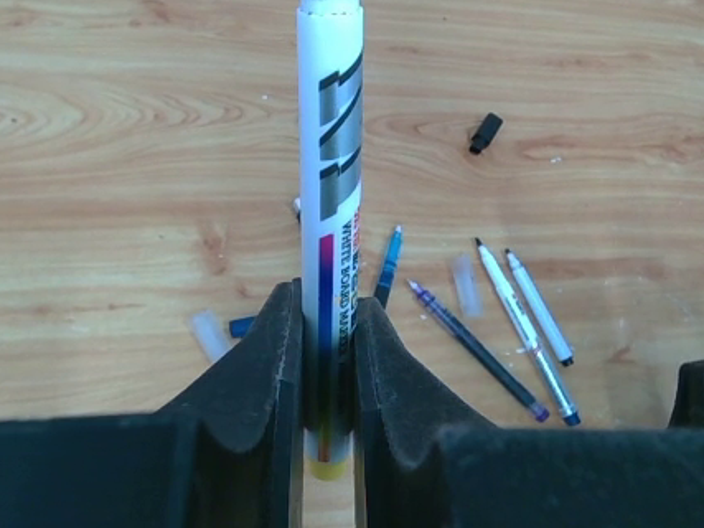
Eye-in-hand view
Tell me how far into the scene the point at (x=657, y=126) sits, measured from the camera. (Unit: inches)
20.6
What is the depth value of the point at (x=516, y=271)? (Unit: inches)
17.4
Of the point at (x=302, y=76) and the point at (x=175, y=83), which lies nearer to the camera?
point at (x=302, y=76)
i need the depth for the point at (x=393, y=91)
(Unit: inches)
18.4
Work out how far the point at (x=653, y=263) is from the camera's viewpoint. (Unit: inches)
18.9
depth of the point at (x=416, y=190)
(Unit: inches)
17.6
